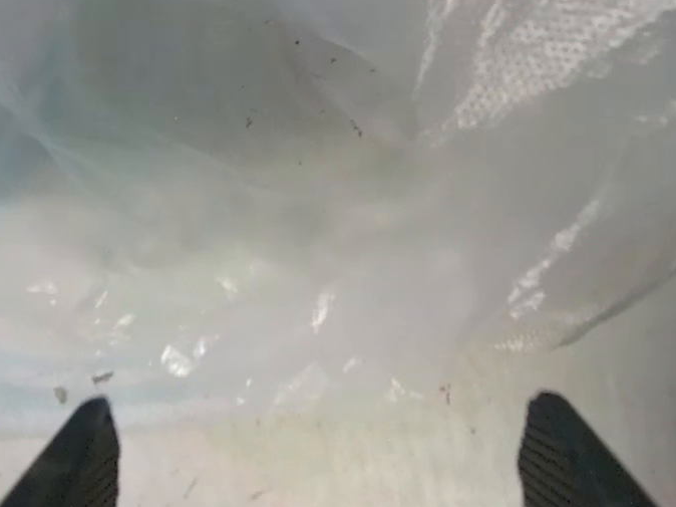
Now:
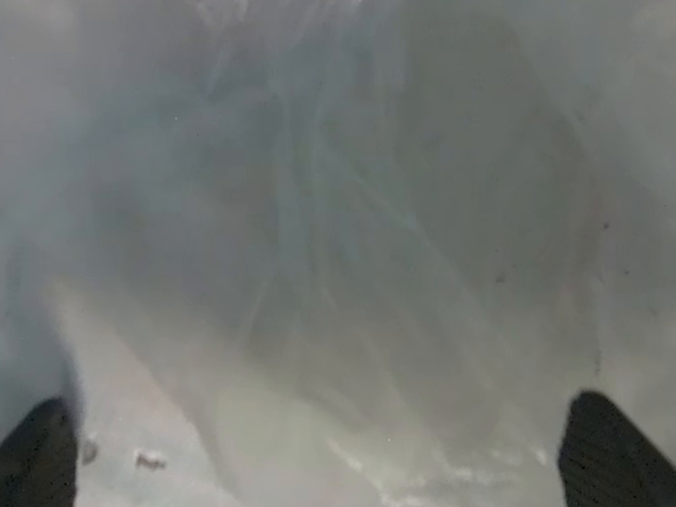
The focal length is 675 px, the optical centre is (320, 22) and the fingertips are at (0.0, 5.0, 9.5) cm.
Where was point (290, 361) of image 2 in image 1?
[151, 254]
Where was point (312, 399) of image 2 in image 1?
[177, 271]
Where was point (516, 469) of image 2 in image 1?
[348, 229]
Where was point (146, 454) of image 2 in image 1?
[96, 374]
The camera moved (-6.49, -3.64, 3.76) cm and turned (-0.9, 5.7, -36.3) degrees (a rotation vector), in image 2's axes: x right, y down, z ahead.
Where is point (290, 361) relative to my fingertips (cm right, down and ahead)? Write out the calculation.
Match in image 1: (151, 254)
Lens distortion: small
Without the rotation = (151, 254) rotated by (0.9, -5.7, 36.3) degrees = (-24, 81)
Shift in x = -24 - 290 = -314 px
Pixels from centre = -24 - 320 = -344 px
Depth = (focal length × move right - pixels from centre × move ahead) / shift = (675 × (-6.49) - (-344) × 3.76) / (-314) = (-4380.75 - (-1293.44)) / (-314) = -3087.31 / (-314) = 9.8 cm
Right of the camera ≈ -0.4 cm
Down from the camera ≈ 4.6 cm
From the fingertips = (right, down, depth) - fingertips = (-0.4, 4.6, 9.8) - (0.0, 5.0, 9.5) = (-0.4, -0.4, 0.3) cm
Between the fingers? yes
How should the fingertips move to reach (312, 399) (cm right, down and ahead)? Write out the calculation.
Match in image 1: (177, 271)
Lens distortion: small
Without the rotation = (177, 271) rotated by (0.9, -5.7, 36.3) degrees = (-12, 111)
Shift in x = -12 - 312 = -324 px
Pixels from centre = -12 - 320 = -332 px
Depth = (focal length × move right - pixels from centre × move ahead) / shift = (675 × (-6.49) - (-332) × 3.76) / (-324) = (-4380.75 - (-1248.32)) / (-324) = -3132.43 / (-324) = 9.7 cm
Right of the camera ≈ -0.1 cm
Down from the camera ≈ 5.0 cm
From the fingertips = (right, down, depth) - fingertips = (-0.1, 5.0, 9.7) - (0.0, 5.0, 9.5) = (-0.1, 0.0, 0.2) cm
Between the fingers? yes
